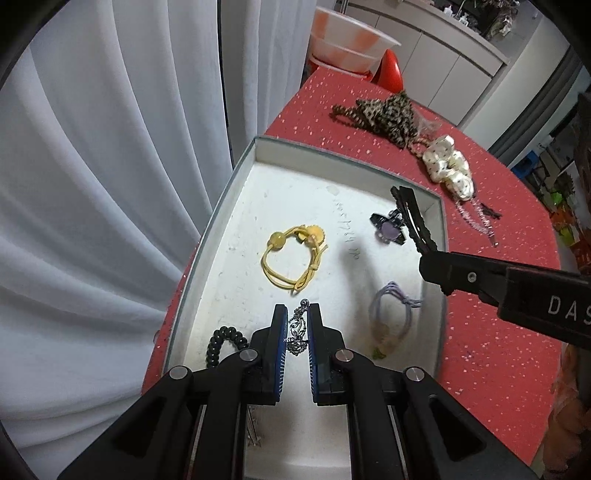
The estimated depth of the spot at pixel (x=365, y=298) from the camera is 19.0 centimetres.
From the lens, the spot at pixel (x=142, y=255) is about 31.5 centimetres away.
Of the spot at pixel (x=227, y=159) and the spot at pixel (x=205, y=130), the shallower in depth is the spot at pixel (x=205, y=130).
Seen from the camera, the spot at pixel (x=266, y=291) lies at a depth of 18.3 centimetres.
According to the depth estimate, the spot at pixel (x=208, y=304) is 17.3 centimetres from the camera.
